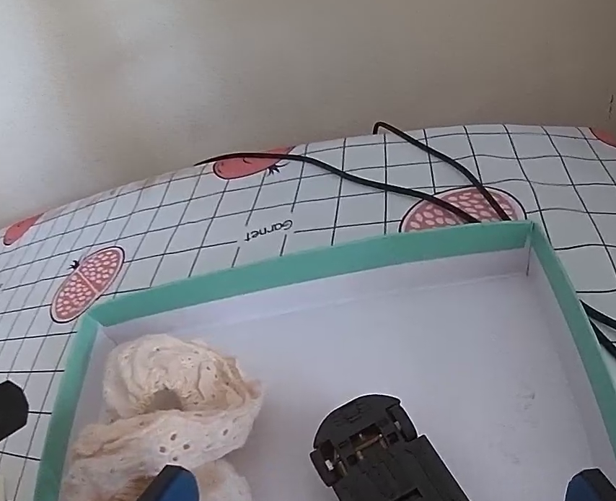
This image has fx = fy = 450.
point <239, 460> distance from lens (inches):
6.4
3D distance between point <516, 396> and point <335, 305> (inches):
3.6
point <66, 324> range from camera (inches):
10.7
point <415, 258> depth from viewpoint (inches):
7.7
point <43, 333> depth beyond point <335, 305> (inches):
2.7
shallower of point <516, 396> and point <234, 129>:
point <516, 396>
